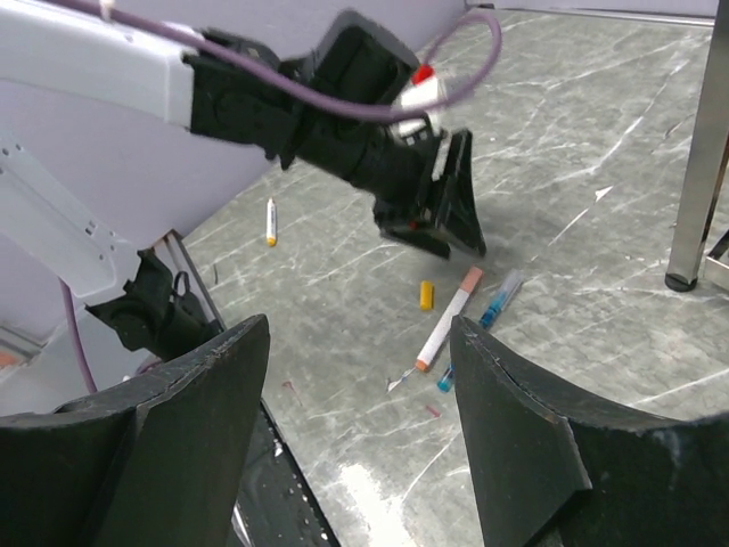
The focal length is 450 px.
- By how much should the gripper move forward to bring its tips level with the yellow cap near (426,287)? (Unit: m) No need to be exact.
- 0.21 m
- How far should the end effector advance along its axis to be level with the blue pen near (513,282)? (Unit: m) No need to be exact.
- 0.20 m
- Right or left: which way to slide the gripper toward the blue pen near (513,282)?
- right
